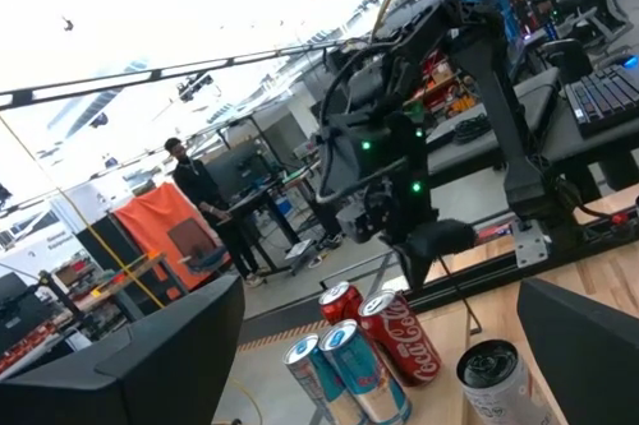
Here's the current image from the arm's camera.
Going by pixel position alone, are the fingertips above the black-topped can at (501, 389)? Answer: yes
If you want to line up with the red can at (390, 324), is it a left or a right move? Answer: right
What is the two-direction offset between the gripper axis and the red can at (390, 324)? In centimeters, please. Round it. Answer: right by 4 centimeters, down by 24 centimeters
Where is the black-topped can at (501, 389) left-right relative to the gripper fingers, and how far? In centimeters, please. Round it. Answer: right by 11 centimeters
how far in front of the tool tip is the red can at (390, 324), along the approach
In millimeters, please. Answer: ~342 millimeters
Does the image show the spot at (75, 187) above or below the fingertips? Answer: above
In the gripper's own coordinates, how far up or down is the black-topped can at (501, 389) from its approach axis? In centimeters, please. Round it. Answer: down by 18 centimeters
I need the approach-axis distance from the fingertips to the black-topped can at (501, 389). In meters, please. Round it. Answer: ~0.16 meters
